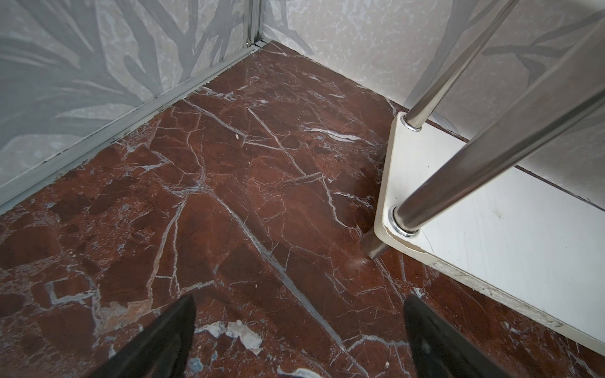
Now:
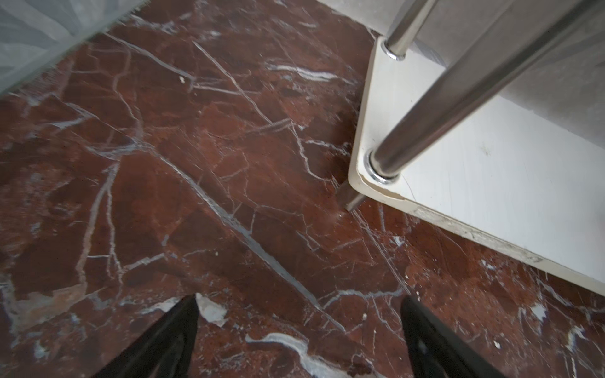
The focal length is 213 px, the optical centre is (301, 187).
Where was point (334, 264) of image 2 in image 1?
[358, 308]
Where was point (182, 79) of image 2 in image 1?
[237, 136]
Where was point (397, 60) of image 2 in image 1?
[414, 131]
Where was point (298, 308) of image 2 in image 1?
[325, 347]
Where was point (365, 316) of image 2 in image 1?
[387, 364]
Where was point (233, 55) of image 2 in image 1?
[277, 118]
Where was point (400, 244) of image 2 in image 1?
[420, 295]
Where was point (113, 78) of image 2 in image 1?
[187, 133]
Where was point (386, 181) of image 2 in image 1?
[407, 235]
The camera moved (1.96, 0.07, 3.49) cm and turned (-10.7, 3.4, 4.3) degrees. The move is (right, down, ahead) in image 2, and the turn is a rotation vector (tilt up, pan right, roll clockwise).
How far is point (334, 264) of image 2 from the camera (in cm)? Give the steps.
Match in image 1: (358, 308)
Lens distortion: small, but non-square pixels can throw off triangulation
Estimated depth ≈ 19.2 cm
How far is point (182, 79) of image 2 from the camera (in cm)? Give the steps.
Match in image 1: (237, 136)
Lens distortion: small, but non-square pixels can throw off triangulation
Estimated depth ≈ 23.2 cm
